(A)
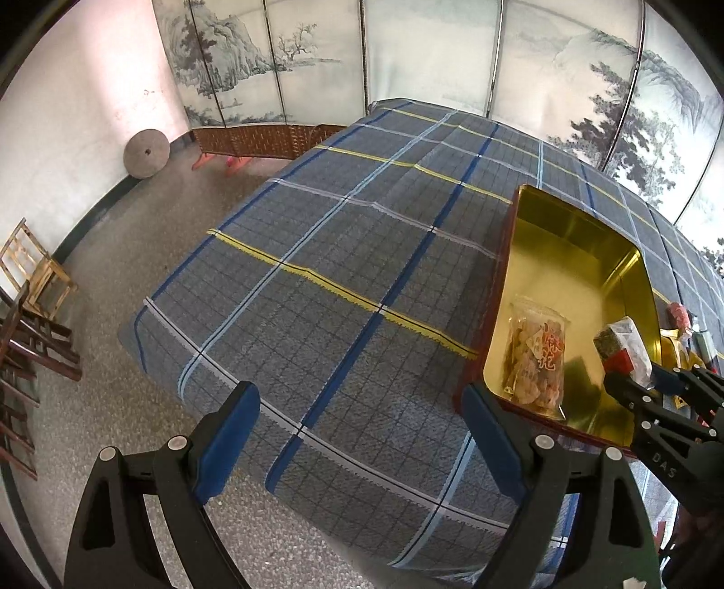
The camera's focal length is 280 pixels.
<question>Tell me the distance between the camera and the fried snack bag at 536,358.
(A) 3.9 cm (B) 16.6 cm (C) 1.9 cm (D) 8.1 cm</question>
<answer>B</answer>
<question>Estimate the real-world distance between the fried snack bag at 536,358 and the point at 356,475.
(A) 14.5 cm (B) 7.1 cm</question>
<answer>A</answer>
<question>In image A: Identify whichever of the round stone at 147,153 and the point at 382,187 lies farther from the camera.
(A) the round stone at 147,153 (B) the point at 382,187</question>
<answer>A</answer>
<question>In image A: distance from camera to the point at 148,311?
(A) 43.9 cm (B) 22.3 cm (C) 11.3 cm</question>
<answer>B</answer>
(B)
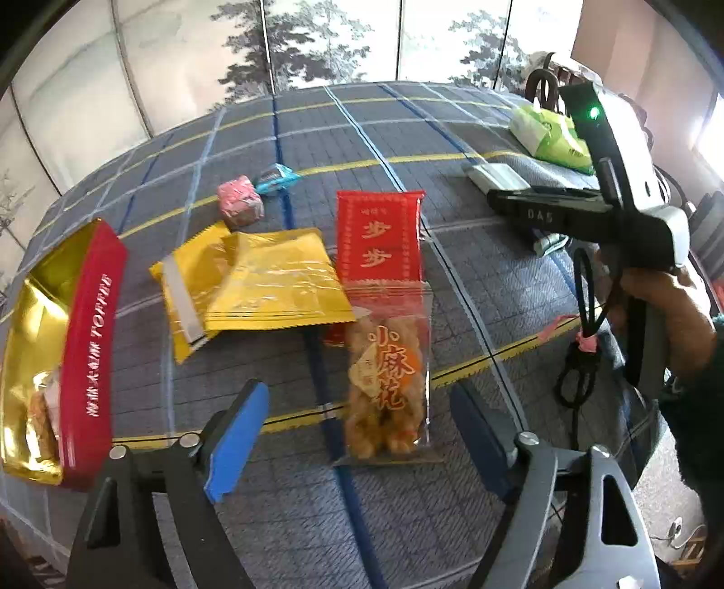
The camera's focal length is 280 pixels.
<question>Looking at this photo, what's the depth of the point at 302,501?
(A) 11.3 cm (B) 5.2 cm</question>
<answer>A</answer>
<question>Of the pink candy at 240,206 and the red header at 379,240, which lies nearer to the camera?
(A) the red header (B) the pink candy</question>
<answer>A</answer>
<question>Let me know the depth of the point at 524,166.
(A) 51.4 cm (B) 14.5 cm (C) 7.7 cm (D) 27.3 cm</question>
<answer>D</answer>
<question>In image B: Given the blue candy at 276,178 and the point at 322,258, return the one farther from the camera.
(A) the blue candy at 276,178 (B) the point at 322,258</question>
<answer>A</answer>
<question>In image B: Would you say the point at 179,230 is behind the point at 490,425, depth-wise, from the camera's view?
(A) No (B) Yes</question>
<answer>B</answer>
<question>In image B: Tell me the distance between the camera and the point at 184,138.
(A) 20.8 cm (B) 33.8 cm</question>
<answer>B</answer>
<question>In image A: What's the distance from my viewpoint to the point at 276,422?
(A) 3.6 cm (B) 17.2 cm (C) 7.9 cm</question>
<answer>B</answer>
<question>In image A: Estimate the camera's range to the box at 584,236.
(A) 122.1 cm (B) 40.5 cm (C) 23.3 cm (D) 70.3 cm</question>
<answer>C</answer>
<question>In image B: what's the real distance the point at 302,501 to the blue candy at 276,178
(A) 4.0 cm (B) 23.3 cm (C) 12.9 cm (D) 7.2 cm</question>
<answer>B</answer>
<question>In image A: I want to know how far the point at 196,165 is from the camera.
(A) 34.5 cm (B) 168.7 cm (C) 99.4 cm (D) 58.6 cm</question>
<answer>B</answer>
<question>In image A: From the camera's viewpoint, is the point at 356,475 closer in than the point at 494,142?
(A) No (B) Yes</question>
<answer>B</answer>
